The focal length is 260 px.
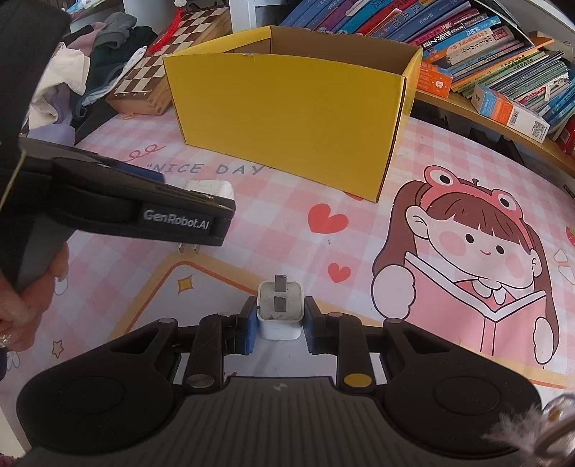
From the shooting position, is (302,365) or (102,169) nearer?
(102,169)

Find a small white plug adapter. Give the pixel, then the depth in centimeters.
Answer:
[279,312], 12.6 centimeters

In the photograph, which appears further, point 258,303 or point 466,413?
point 258,303

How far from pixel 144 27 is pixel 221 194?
0.61 metres

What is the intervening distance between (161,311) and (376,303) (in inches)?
5.96

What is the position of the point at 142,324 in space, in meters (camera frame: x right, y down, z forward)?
(-0.097, 0.061, 0.168)

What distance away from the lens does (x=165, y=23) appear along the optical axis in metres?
0.57

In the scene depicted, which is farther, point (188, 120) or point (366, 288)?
point (188, 120)

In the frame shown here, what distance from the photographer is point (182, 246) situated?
20.7 centimetres

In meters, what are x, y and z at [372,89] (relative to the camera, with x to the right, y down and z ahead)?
(0.064, -0.102, 0.154)

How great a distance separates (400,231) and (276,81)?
16.0 centimetres

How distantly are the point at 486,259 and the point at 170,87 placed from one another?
0.36 m

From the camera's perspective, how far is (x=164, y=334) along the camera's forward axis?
0.08 m

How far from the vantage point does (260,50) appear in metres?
0.34

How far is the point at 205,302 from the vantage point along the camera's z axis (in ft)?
0.59

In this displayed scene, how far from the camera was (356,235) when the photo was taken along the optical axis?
20.9 cm

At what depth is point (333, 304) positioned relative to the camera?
17.4 centimetres

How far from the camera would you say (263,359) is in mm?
153
